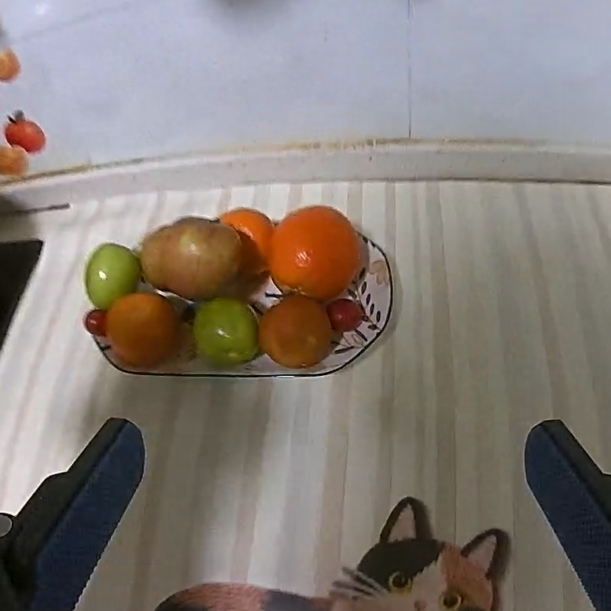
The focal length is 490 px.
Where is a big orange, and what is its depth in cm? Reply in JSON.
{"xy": [316, 248], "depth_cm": 37.3}
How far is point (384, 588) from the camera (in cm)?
29.4
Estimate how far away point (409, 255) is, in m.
0.455
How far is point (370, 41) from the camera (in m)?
0.391
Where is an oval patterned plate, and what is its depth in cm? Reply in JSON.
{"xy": [373, 283], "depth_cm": 41.9}
